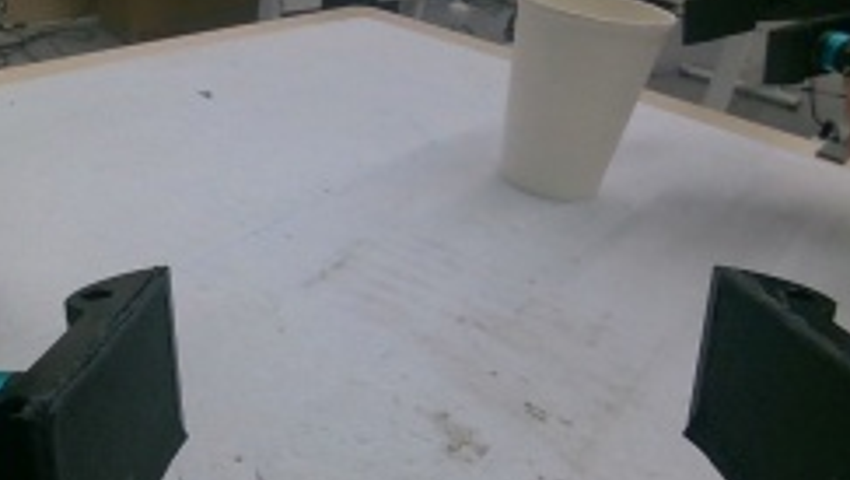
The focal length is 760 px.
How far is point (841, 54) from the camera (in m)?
0.312
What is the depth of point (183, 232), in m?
0.309
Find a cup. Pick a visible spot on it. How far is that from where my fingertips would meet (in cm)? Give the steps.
Where the fingertips would meet: at (435, 357), depth ≈ 11.4 cm
Cup: at (575, 89), depth ≈ 34.9 cm
Ahead = object depth - fingertip depth = 34.9 - 11.4 = 23.5 cm
Right of the fingertips ≈ 8.4 cm
Down from the fingertips ≈ -10.8 cm
Straight-line distance = sqrt(ahead^2 + right^2 + down^2) = sqrt(23.5^2 + 8.4^2 + (-10.8)^2) = 27.2 cm
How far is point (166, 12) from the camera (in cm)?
256.5
